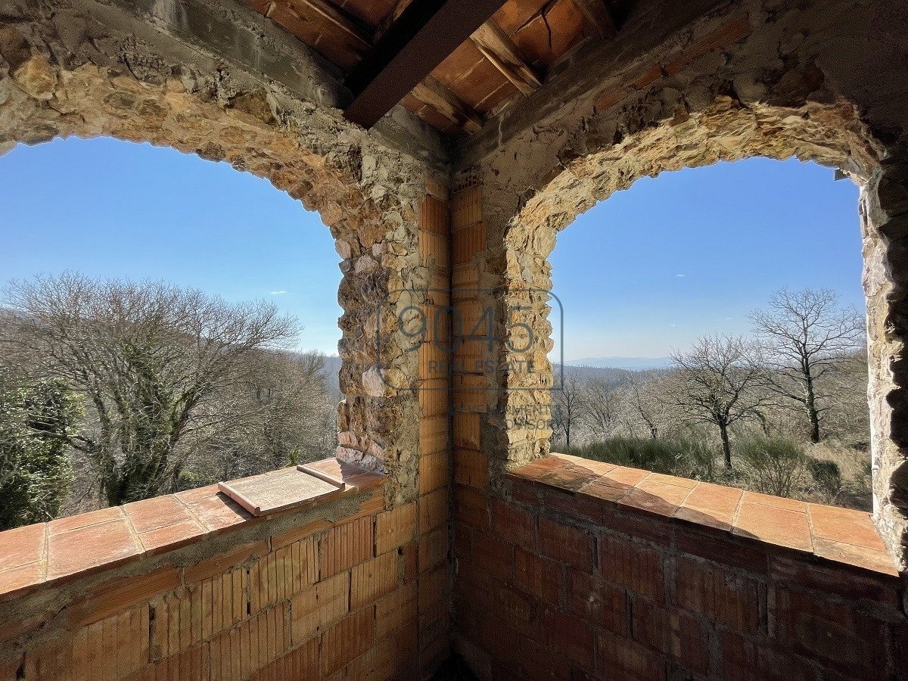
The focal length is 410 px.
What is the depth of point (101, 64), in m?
1.225
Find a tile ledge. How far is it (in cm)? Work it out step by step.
Position in the image: (710, 521)
Edge pixels: (508, 472), (895, 564)
Span in pixels = √((895 - 508)² + (564 - 472)²) = 398 px
Real span ≈ 136.1 cm
Depth = focal length · real span / span in pixels = 410 · 136.1 / 398 = 140.2 cm
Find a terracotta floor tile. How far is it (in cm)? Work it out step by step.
Position in the image: (90, 548)
Edge pixels: (47, 559), (135, 537)
Span in pixels = √((135 - 47)² + (559 - 537)²) = 91 px
Real span ≈ 27.3 cm
Depth = focal length · real span / span in pixels = 410 · 27.3 / 91 = 123.0 cm
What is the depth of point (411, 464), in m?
1.955
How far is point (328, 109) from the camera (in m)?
1.704
